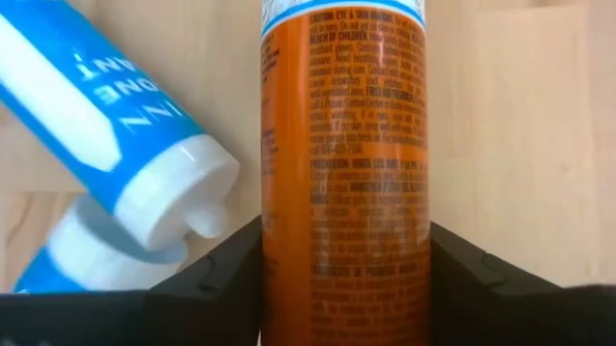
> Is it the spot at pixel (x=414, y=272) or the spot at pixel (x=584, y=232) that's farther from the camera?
It would be the spot at pixel (x=584, y=232).
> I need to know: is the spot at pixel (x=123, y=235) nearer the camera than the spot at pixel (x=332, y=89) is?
no
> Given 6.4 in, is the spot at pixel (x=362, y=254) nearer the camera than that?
yes
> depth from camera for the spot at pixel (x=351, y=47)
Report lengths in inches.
The camera is 2.8 in from the spot at pixel (x=351, y=47).
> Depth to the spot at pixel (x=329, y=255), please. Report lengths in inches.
2.7 in.
